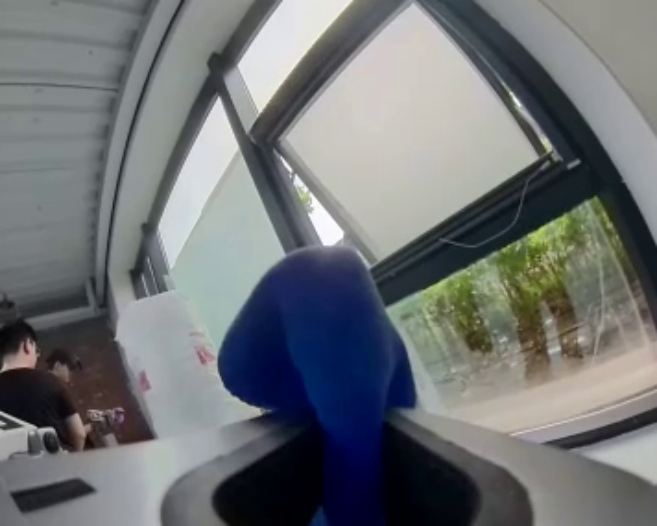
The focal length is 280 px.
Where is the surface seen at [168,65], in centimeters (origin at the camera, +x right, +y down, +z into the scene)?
(-88.9, -106.8, 124.2)

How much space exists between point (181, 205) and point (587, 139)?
85.91 inches

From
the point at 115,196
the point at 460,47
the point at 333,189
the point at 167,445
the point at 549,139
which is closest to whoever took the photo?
the point at 167,445

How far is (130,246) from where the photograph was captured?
98.36 inches

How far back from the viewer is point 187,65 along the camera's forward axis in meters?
1.30

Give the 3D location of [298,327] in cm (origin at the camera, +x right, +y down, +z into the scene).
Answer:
(-1.1, 2.3, 10.0)

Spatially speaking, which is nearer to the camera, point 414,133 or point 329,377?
point 329,377

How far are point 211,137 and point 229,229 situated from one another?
0.58 m

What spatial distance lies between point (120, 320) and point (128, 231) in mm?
2012

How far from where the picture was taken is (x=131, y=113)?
1457mm

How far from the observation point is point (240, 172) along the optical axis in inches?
53.48

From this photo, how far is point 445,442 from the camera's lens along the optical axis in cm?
6.6

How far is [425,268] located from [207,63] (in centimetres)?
162.7

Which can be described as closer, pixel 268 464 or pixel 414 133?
pixel 268 464

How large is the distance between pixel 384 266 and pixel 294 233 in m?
0.39

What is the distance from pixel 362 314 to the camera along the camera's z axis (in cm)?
9.8

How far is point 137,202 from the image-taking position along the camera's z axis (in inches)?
80.91

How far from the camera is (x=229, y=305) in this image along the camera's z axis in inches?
63.51

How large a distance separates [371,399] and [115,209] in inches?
104.80

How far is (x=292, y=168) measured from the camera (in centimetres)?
120.7

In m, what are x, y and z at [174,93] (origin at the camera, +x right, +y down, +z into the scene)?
(-0.930, -1.002, 1.418)

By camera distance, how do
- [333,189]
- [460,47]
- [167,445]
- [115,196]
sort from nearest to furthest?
[167,445]
[460,47]
[333,189]
[115,196]

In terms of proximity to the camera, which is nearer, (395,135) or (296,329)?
(296,329)
